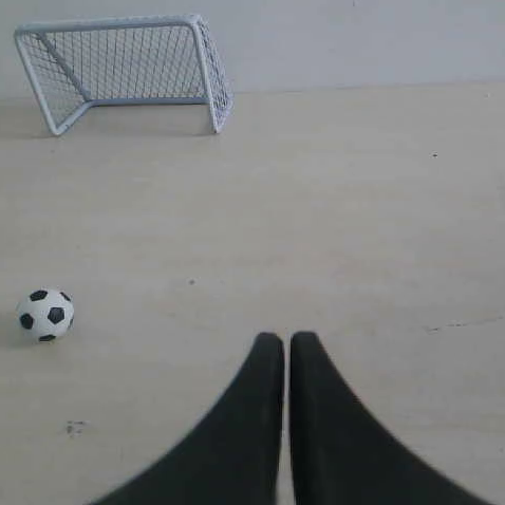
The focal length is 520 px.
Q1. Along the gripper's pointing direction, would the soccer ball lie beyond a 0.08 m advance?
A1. Yes

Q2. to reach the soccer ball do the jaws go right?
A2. No

